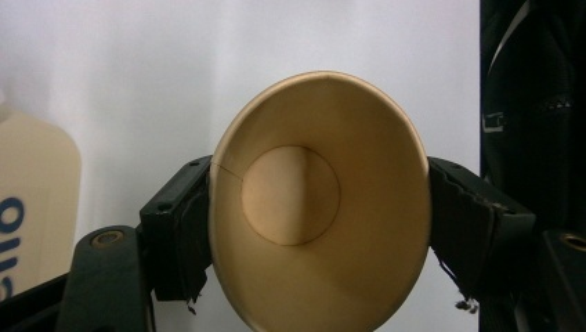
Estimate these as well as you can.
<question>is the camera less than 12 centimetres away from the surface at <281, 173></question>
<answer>Nope</answer>
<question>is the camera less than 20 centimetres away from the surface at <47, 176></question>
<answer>Yep</answer>
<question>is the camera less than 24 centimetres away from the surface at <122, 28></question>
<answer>Yep</answer>
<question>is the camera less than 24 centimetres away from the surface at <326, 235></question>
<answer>Yep</answer>
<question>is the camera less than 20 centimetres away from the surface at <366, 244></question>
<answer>Yep</answer>
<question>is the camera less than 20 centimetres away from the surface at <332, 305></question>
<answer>Yep</answer>
